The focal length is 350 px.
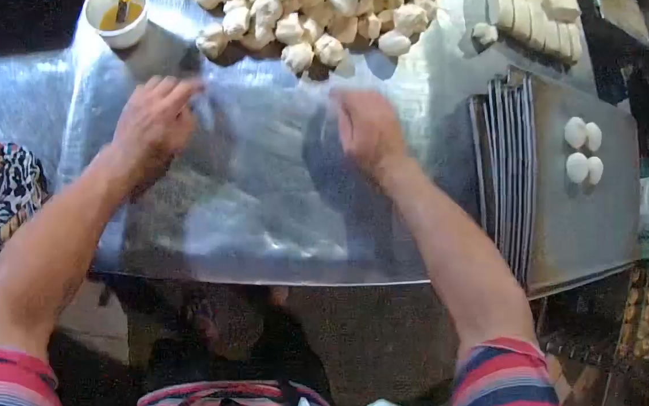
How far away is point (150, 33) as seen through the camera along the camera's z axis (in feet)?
1.470

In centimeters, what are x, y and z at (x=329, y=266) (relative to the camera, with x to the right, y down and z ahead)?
(0.8, 9.0, 49.6)

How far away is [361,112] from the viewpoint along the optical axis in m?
0.467

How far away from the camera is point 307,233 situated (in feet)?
1.631

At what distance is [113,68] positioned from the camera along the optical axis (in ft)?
1.384

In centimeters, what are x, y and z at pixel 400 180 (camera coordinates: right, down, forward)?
(10.2, -2.8, 46.1)

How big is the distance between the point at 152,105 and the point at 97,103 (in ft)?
0.456

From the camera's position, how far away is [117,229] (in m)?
0.420

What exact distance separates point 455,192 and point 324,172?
0.747 ft

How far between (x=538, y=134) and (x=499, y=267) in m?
0.264

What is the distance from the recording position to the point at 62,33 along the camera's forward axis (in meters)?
0.405

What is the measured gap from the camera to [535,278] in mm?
456

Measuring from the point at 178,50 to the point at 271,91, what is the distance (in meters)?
0.158

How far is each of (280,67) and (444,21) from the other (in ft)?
1.103

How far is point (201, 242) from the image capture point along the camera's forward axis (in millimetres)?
454

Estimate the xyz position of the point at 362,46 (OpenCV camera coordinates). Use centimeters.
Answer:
(6.7, -25.4, 53.6)

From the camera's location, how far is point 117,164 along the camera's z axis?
357mm
